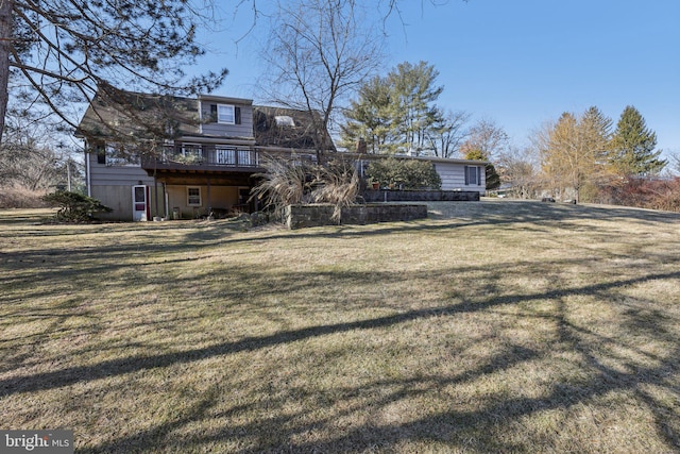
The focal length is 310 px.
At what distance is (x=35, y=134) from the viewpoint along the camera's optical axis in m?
12.2

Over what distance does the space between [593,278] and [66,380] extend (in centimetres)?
502

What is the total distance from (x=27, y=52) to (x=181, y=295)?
6613 millimetres

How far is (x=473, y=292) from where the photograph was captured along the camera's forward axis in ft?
10.9

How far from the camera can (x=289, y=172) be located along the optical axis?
8.66 meters

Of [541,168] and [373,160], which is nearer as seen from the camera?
[373,160]

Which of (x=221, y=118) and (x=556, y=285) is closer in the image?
(x=556, y=285)

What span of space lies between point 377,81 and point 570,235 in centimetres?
975

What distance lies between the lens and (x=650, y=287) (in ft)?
10.7

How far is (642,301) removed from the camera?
295 cm

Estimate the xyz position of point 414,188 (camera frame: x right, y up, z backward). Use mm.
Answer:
(3359, 1715, -13742)

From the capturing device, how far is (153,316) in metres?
2.94

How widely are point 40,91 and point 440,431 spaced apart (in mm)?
8523

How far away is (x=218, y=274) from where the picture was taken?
13.8ft

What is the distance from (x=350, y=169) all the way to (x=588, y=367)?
25.6 feet

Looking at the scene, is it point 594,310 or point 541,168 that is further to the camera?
point 541,168

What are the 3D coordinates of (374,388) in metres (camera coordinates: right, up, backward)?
(0.21, -0.99, -1.88)

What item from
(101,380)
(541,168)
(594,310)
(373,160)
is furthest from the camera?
(541,168)

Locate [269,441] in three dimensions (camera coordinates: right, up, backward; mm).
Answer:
(-347, -1053, -1504)

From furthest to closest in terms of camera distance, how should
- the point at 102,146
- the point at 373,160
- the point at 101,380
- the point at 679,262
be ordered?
the point at 373,160
the point at 102,146
the point at 679,262
the point at 101,380

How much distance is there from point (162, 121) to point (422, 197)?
8.94 metres

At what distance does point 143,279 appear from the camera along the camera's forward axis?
161 inches

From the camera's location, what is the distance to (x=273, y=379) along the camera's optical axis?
1.99 m
